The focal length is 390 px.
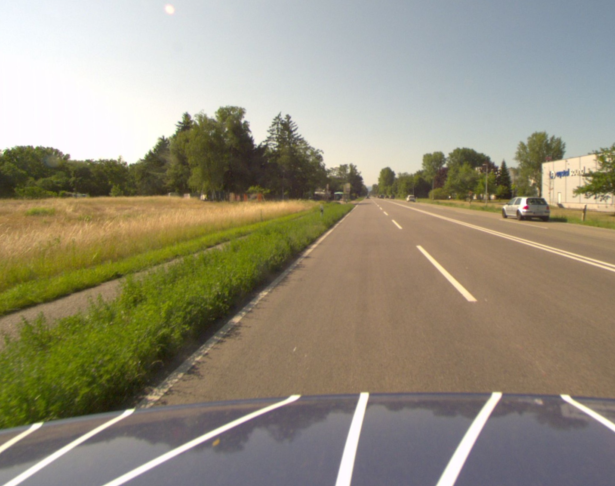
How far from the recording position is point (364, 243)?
1317 cm

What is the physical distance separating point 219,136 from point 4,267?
61.6m

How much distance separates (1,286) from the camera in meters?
8.02

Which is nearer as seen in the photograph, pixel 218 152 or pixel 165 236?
pixel 165 236

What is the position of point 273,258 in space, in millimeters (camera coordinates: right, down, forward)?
(-661, 298, 8672)

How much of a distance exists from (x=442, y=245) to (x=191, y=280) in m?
7.59

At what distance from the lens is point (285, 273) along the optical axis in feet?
29.1

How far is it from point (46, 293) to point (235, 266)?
3276mm

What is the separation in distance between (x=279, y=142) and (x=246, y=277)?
215 feet

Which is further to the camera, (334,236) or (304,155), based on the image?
(304,155)

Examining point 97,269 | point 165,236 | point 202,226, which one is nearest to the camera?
point 97,269

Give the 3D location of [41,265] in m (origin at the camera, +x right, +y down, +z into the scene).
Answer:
(-5.46, 0.40, 9.26)

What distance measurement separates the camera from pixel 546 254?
9.22m

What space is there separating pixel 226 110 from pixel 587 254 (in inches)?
2796

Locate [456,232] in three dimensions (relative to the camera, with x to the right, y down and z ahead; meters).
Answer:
(6.09, -0.42, 15.23)

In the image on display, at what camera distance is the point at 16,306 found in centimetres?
722

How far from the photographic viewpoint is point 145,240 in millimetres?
12874

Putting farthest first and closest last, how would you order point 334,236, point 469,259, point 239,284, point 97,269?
point 334,236
point 97,269
point 469,259
point 239,284

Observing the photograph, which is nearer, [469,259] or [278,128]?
[469,259]

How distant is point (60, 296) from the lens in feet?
25.4

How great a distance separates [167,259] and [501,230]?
12470mm

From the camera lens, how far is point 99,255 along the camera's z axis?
10771mm

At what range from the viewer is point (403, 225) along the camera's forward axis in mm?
19612
